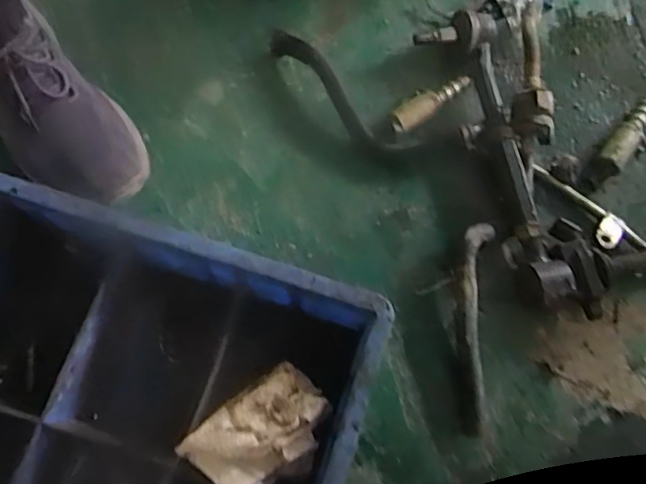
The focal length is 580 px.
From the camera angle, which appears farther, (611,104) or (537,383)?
(611,104)

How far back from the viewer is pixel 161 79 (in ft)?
1.946

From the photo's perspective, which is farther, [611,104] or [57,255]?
[611,104]

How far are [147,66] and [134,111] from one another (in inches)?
2.30

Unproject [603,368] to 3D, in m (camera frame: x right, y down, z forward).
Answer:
(0.244, 0.110, 0.504)

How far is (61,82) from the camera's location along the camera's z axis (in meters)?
0.507

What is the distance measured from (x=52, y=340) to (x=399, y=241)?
315 millimetres

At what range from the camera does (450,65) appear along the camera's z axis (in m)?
0.583

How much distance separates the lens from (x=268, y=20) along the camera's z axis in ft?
1.971

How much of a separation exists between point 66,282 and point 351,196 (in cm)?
26.7

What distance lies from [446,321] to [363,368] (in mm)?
138

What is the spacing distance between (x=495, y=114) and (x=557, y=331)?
0.209m

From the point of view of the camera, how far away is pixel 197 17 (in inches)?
24.24

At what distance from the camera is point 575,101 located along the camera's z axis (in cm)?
58.7

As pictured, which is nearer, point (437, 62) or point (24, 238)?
point (24, 238)

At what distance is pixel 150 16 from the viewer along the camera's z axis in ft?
2.046

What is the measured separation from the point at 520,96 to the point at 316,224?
0.226m

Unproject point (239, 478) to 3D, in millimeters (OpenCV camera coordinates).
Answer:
(-58, 163, 400)

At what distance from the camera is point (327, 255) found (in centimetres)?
53.1

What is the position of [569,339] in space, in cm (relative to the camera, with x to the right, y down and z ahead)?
(21.6, 8.6, 50.8)

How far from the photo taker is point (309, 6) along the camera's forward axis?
0.621 meters
